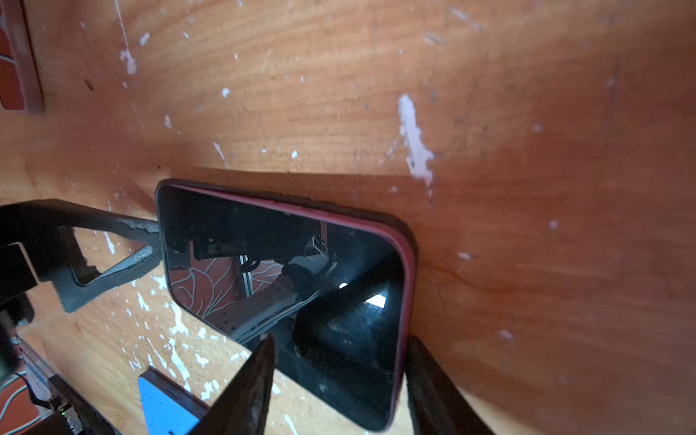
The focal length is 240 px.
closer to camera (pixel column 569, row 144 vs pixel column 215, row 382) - pixel column 569, row 144
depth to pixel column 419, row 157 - 8.2 cm
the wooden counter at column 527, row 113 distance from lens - 6.7 cm
